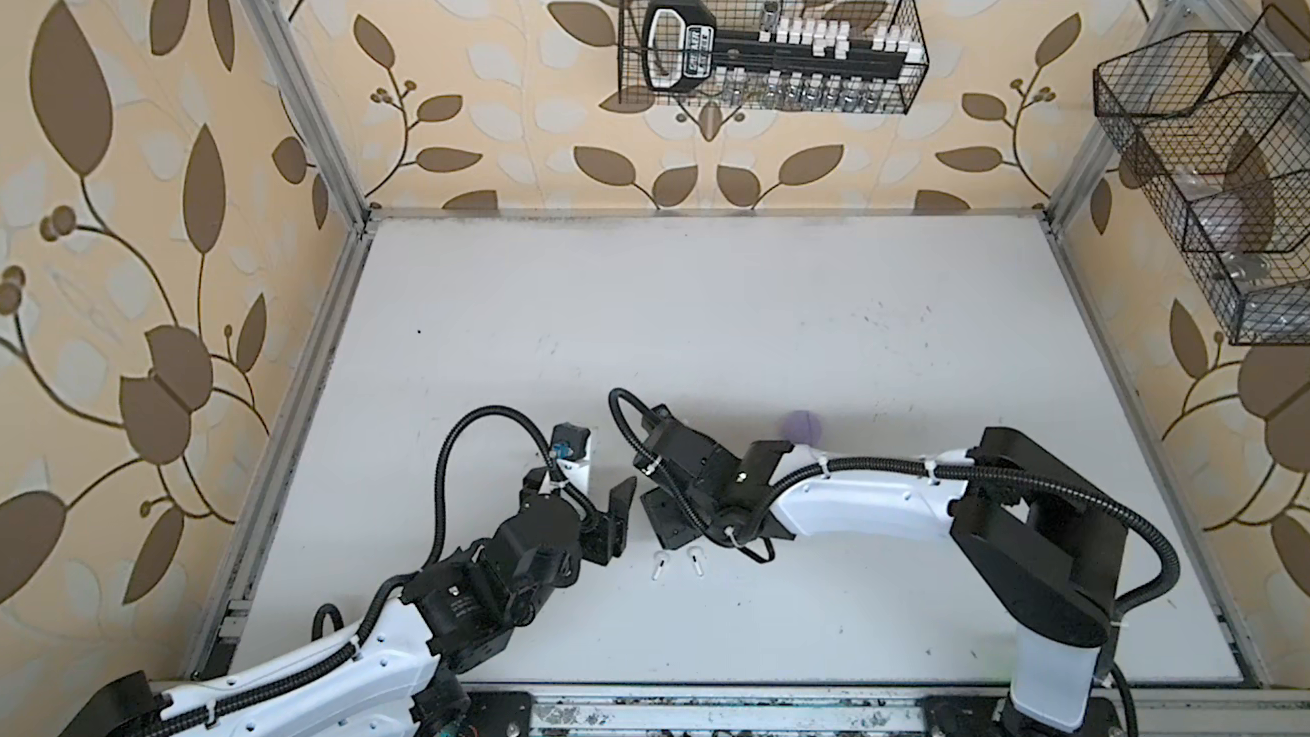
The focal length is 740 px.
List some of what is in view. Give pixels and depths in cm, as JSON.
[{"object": "black tool rack with handle", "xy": [684, 46], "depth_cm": 84.7}]
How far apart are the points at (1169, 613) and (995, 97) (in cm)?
70.3
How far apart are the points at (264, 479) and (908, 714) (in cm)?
84.2
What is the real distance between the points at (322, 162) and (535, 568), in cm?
81.8
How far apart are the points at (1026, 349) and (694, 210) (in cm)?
55.6
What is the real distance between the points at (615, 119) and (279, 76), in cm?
47.5
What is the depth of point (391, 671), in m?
0.543
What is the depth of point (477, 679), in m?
0.790
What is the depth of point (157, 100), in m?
0.801
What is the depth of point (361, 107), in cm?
110.7
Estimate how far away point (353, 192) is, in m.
1.218
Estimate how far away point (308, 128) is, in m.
1.116
